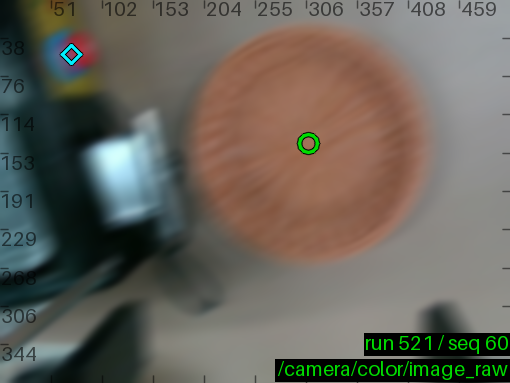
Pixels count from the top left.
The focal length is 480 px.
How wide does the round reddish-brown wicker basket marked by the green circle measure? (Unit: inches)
roughly 11.4 inches

